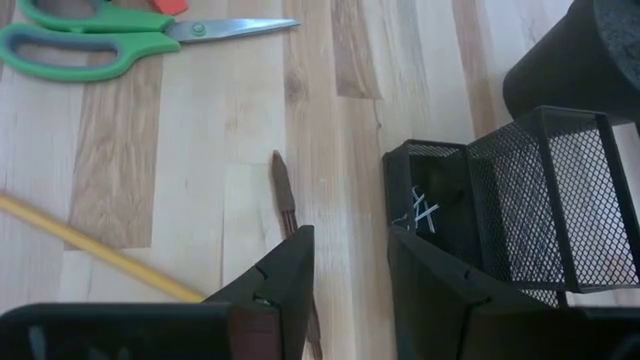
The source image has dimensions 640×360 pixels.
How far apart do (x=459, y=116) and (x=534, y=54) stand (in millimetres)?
83

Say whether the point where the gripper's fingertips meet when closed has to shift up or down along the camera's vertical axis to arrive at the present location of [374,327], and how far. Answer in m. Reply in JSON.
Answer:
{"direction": "down", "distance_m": 0.084}

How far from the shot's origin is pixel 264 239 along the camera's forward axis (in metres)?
0.222

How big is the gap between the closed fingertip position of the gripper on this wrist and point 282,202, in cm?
12.5

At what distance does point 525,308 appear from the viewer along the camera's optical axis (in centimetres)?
5.6

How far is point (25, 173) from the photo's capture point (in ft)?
0.631

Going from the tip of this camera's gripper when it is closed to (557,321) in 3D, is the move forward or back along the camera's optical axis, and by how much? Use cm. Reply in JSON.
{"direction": "back", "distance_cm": 6.9}

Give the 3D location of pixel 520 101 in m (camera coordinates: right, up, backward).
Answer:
(0.185, 0.075, -0.300)

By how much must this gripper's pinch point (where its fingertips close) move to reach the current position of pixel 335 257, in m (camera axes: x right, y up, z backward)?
(-0.001, -0.035, -0.125)

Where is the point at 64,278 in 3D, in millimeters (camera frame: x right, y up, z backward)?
(-148, -55, -186)

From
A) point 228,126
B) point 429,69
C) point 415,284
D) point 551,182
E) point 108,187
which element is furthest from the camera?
point 429,69

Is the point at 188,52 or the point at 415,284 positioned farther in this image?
the point at 188,52

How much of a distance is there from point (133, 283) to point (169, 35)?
6.73 inches

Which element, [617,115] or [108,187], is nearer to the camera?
[108,187]

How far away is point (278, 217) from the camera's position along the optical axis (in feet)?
0.751

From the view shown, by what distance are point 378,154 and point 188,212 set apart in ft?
0.488

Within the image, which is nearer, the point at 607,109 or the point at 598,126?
the point at 598,126

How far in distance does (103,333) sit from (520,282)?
223 mm

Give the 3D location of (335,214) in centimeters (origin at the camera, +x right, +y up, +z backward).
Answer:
(1.0, -2.4, -24.1)

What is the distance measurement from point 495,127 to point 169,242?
0.294 m

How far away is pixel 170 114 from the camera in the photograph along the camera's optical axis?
8.84 inches

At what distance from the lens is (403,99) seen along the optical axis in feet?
0.930

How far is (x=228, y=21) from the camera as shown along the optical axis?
9.85 inches

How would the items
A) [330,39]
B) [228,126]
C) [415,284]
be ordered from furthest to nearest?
[330,39] → [228,126] → [415,284]

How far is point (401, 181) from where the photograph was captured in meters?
0.230

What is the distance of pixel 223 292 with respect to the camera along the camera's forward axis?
0.209ft

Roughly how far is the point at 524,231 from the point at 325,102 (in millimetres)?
165
